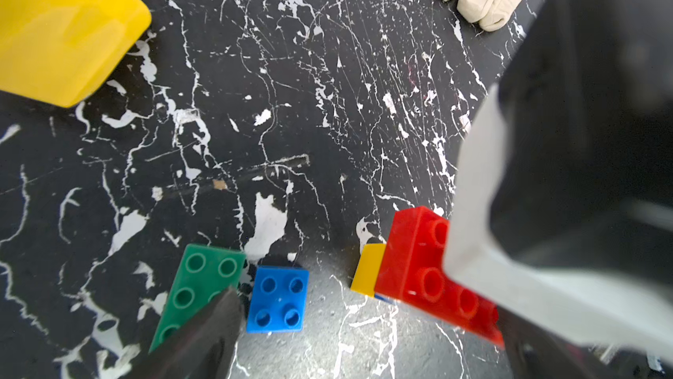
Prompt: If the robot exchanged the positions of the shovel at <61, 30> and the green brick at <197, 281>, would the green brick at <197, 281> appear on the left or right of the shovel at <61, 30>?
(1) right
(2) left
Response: 2

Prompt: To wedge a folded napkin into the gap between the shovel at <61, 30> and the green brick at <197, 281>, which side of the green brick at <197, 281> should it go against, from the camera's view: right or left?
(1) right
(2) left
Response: 2

